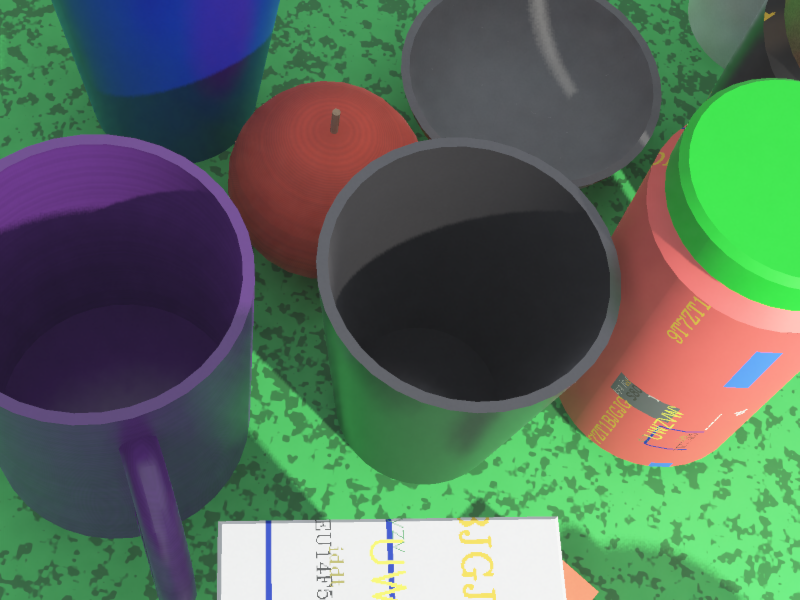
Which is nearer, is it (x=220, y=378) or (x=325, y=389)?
(x=220, y=378)

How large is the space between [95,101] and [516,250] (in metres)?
0.155

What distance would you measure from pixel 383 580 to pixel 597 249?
0.135m

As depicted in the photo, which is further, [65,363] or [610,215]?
[610,215]

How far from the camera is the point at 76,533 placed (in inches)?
15.07

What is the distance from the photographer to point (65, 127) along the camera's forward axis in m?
0.444

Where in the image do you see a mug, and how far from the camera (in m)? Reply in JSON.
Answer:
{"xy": [118, 333], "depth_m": 0.409}

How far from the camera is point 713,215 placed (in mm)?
302

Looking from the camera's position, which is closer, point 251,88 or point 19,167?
point 19,167

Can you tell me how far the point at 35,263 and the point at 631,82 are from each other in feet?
0.736

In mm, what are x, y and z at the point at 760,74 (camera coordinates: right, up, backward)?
(108, 67, -374)

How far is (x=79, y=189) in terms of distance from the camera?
0.344m

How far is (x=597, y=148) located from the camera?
0.457 metres

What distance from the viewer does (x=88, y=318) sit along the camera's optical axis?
0.410m

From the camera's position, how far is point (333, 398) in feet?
1.352

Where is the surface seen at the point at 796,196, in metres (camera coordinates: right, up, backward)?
(0.097, 0.025, -0.307)

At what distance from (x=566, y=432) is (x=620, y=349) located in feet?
0.211

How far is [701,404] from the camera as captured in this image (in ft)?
1.178
